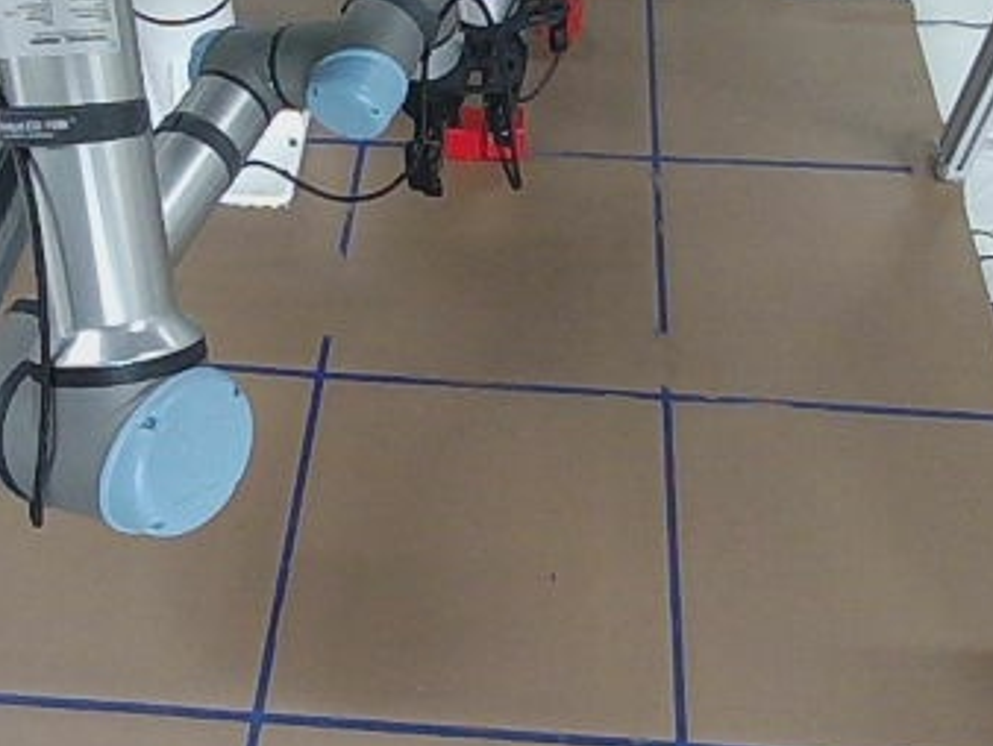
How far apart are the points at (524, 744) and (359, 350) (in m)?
0.497
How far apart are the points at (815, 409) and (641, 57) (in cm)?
64.4
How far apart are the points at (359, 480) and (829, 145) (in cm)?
81.9
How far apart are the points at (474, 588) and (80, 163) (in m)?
0.603
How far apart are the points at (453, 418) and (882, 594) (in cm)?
48.6
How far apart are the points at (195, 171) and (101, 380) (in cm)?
28.5
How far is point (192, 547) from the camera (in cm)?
112.4
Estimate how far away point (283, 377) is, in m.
1.254
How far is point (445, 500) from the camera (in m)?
1.156
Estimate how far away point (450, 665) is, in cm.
105.3
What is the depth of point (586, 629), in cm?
107.4
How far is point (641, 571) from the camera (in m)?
1.112
